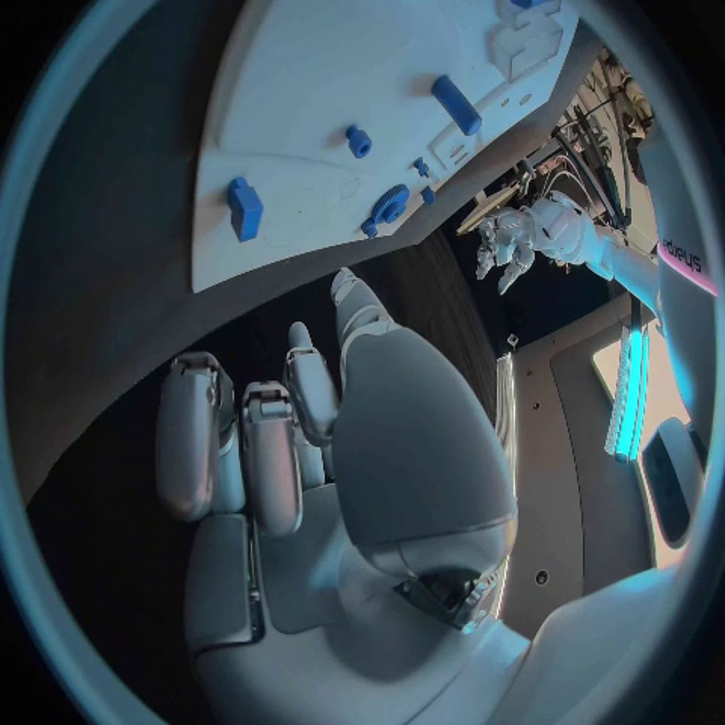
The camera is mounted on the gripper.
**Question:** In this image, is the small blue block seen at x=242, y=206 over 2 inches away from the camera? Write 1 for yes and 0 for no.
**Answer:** 1

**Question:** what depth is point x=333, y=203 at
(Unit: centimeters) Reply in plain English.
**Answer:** Along the camera's viewing axis, point x=333, y=203 is 18.2 centimeters out.

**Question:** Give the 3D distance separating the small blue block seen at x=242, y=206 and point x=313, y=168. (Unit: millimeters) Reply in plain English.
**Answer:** In the real scene, the small blue block seen at x=242, y=206 and point x=313, y=168 are separated by 65 millimeters, point to point.

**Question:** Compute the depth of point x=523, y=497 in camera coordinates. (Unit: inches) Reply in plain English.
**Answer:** Along the camera's viewing axis, point x=523, y=497 is 46.6 inches out.

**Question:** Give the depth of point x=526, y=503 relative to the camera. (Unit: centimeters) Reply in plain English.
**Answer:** The camera is separated from point x=526, y=503 by 113.1 centimeters.

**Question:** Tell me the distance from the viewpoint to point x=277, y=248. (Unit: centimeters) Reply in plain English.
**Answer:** The distance from the camera to point x=277, y=248 is 19.0 centimeters.

